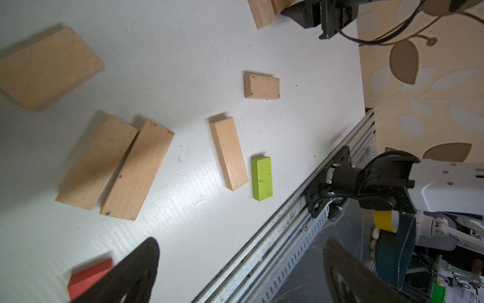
<question>Where's the red plank at (89, 275) relative to the claw, left or right?</question>
<answer>left</answer>
<question>In this camera frame, is the red plank at (89, 275) above or below where the gripper is pointing, i.e. should it move up or down?</question>
<answer>down</answer>
<question>Tell me the distance between the camera and the red plank at (89, 275). I need it in centimetres. A rough figure will do. Don't use digits.</question>
<answer>fourteen centimetres</answer>
